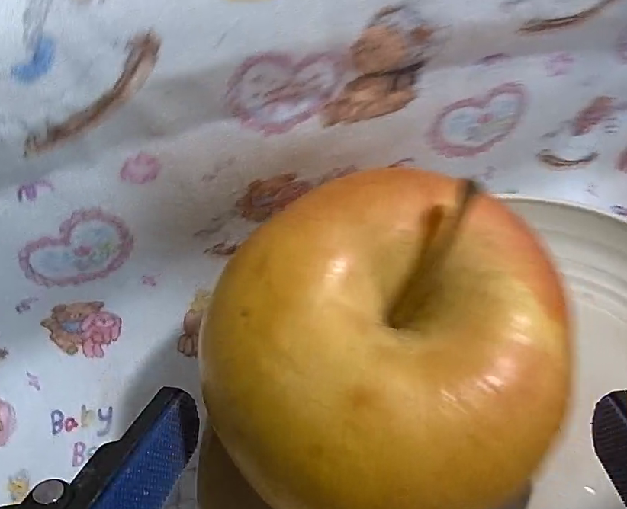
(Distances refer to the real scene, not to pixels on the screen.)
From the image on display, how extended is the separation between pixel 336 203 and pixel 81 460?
14.0 cm

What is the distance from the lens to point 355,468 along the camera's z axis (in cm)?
7.7

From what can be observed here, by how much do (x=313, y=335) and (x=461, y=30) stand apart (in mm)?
82

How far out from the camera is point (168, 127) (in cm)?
10.2

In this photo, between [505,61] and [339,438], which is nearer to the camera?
[339,438]

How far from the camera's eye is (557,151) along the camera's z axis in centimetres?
16.0

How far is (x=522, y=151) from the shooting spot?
15.4cm

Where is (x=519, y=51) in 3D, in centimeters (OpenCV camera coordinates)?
(5.6, -5.8, 11.4)

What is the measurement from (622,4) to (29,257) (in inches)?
7.45

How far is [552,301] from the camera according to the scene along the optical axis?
9.1 centimetres

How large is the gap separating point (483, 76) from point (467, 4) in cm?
2.6

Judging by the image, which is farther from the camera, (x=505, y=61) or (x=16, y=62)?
(x=505, y=61)

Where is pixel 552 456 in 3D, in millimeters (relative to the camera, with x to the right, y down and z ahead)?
(75, 67, 127)

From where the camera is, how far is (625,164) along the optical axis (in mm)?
185

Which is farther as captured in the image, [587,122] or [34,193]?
[587,122]

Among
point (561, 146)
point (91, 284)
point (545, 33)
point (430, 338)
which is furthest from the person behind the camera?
point (561, 146)

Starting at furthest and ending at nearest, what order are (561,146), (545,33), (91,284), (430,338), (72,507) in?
(561,146)
(91,284)
(545,33)
(430,338)
(72,507)

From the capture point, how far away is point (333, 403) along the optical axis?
8.0cm

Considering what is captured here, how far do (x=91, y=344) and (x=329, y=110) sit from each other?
0.385ft

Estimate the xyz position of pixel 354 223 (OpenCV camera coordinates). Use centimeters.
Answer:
(0.9, -0.7, 10.2)

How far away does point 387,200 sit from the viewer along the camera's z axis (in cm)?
10.6

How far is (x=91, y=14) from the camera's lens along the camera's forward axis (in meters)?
0.079

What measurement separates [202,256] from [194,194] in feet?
0.087
